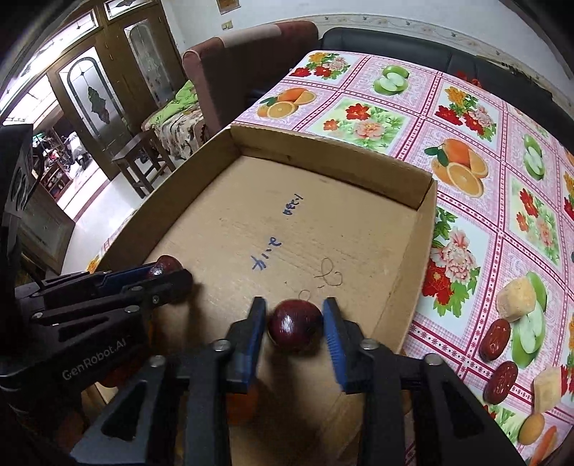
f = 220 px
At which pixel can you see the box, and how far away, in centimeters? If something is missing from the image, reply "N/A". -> x=412, y=251, 13 centimeters
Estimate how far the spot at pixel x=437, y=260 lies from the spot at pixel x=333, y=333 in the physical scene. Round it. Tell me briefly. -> Estimated: 11 centimeters.
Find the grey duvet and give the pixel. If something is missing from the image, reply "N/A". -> N/A
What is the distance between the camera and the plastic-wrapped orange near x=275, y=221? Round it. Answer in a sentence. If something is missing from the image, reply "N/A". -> N/A
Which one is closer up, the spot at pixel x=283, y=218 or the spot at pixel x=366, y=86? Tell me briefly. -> Looks like the spot at pixel x=283, y=218.
